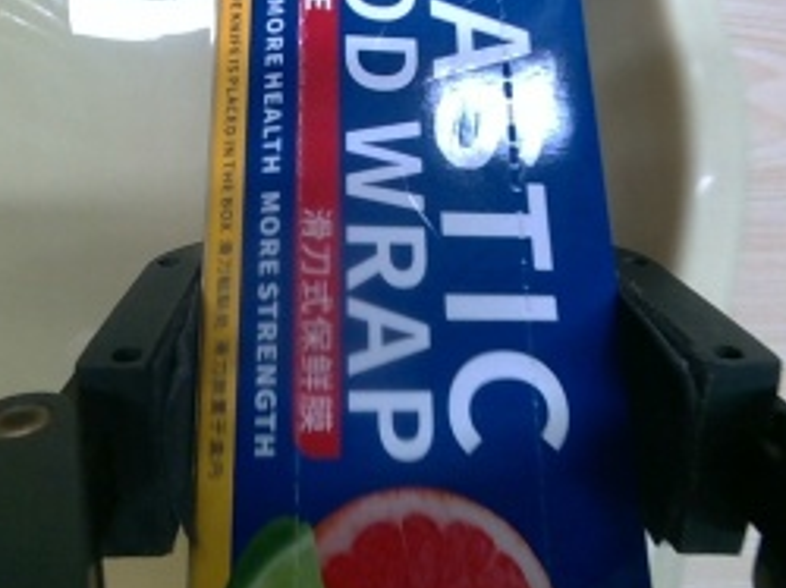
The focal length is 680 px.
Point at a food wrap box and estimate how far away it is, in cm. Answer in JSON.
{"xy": [416, 498], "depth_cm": 8.0}
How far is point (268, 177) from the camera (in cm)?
8.9
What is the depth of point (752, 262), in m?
0.271
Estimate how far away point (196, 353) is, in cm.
8.4
